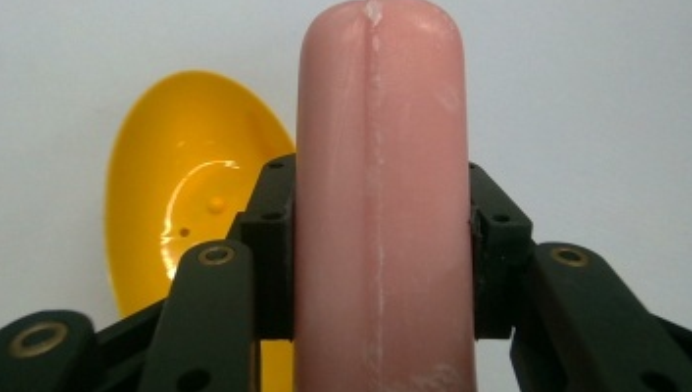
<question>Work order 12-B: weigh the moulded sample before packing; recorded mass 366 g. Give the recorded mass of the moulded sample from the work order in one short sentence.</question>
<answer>The recorded mass of the moulded sample is 366 g.</answer>
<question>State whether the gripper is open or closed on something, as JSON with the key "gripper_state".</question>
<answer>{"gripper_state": "closed on something"}</answer>
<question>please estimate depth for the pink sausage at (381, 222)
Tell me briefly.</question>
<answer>The pink sausage at (381, 222) sits about 6.2 cm away.</answer>
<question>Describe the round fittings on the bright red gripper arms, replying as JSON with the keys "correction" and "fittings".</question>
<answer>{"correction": "The gripper arms are black, not bright red.", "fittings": "brass-coloured rings set around holes"}</answer>
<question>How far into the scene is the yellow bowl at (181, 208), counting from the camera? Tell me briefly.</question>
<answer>That's 17.5 cm.</answer>
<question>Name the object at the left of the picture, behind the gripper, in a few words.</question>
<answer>a shiny yellow oval bowl</answer>
